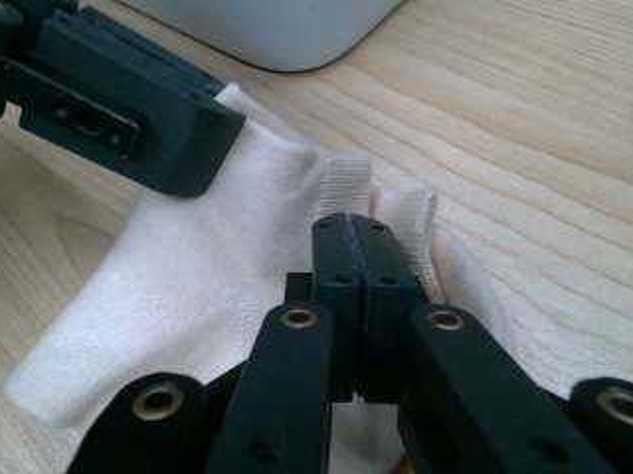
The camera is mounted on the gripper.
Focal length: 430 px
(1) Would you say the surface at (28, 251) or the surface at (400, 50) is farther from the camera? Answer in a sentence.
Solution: The surface at (400, 50) is farther.
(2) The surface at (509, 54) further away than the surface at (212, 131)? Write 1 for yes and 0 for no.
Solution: 1
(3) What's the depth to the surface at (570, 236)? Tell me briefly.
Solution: 12.2 centimetres from the camera.
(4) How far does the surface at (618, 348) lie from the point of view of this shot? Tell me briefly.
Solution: 10.6 centimetres, roughly.
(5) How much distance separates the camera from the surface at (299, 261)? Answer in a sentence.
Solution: It's about 10.2 centimetres away.
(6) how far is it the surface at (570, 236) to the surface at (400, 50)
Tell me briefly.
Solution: Estimated: 9.3 centimetres.
